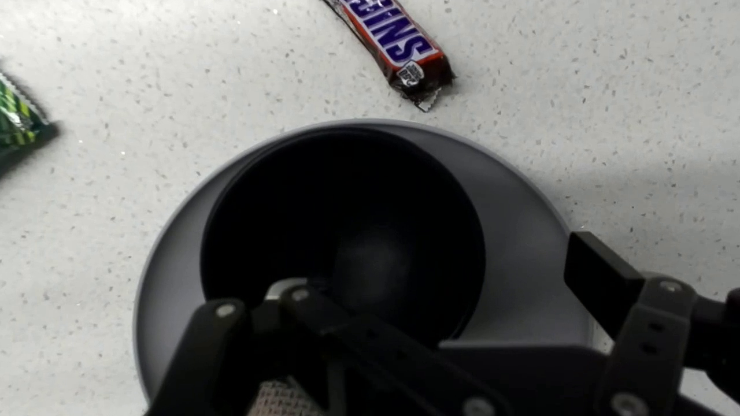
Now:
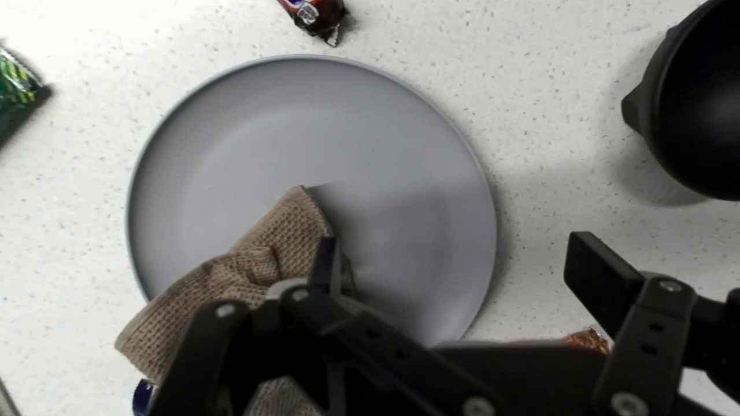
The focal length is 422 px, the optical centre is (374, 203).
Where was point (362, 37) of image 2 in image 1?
[459, 103]
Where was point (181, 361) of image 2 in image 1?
on the gripper
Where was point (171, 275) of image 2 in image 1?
hidden
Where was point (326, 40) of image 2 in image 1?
[417, 104]
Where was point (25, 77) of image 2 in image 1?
[27, 112]
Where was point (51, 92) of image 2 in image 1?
[57, 132]
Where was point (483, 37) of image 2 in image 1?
[600, 118]
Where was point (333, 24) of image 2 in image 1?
[435, 89]
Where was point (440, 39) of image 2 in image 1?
[550, 114]
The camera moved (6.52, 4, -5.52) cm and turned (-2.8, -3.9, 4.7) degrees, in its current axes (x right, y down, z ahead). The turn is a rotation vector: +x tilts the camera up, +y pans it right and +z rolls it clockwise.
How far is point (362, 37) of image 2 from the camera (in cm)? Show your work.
In image 1: (459, 103)
Lens distortion: small
Without the rotation = (459, 103) rotated by (2.8, 3.9, -4.7) degrees = (481, 71)
Parallax in x = 481 - 362 = 119 px
Pixels from centre = 481 - 374 = 107 px
Depth = (focal length · move right - pixels from centre · move ahead) / parallax = (422 · 6.52 - 107 · (-5.52)) / 119 = (2751.44 - (-590.64)) / 119 = 3342.08 / 119 = 28.1 cm
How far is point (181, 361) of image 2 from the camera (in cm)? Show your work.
In image 1: it moves with the camera, so can't triangulate
Estimated depth ≈ 8.8 cm
